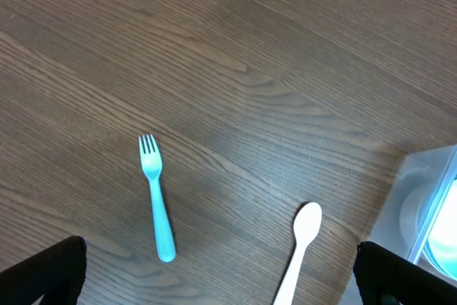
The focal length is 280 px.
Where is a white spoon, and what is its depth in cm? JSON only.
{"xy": [307, 223], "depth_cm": 34.7}
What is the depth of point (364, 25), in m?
0.381
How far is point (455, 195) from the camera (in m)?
0.344
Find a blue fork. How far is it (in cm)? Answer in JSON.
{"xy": [151, 157], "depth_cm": 34.4}
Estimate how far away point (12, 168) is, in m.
0.344
